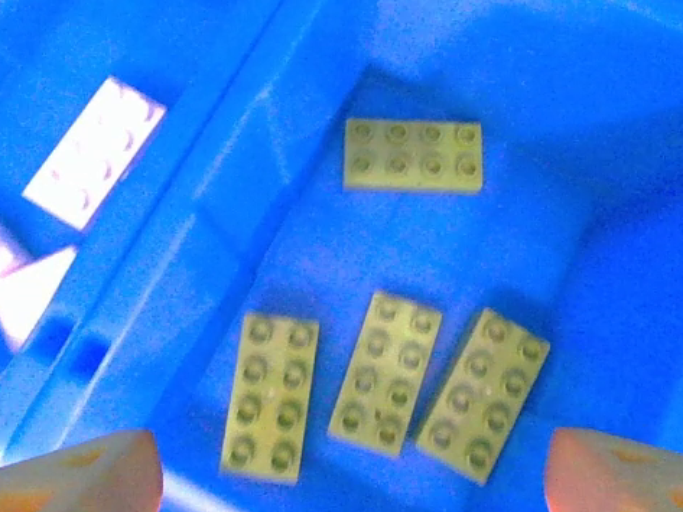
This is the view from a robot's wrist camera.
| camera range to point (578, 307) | 22.9 centimeters |
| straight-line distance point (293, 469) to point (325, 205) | 11.4 centimeters |
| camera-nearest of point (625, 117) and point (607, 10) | Point (607, 10) |
